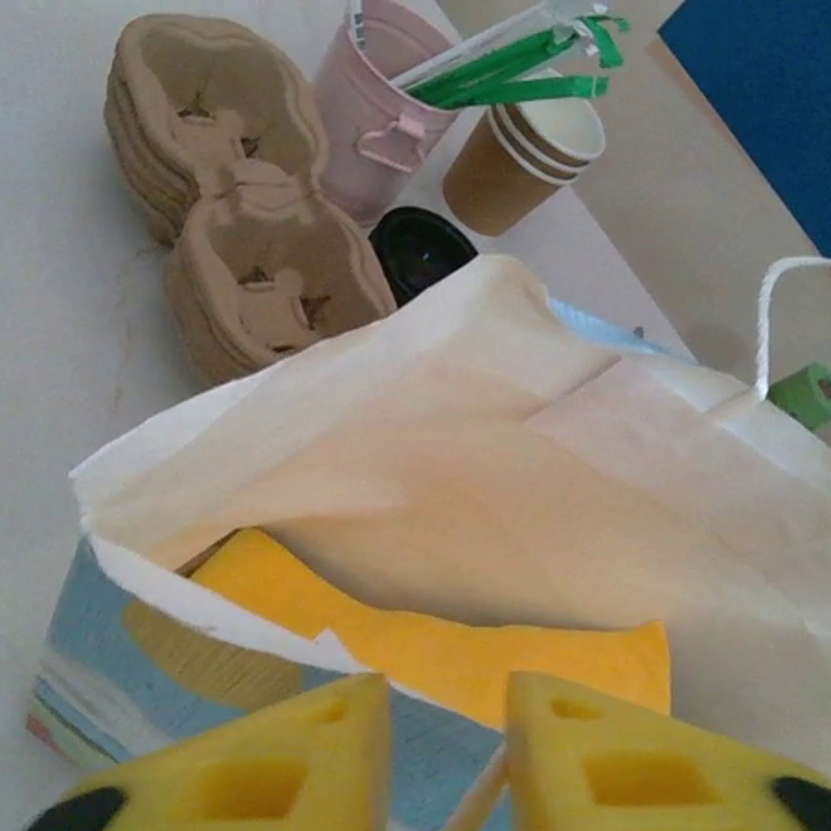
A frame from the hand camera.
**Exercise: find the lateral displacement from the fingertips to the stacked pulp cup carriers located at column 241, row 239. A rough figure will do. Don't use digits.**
Left: four inches

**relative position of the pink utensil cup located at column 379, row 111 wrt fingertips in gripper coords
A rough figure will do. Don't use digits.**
Left: two inches; up: two inches; forward: sixteen inches

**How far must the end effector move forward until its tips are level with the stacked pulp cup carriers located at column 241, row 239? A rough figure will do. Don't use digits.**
Twelve inches

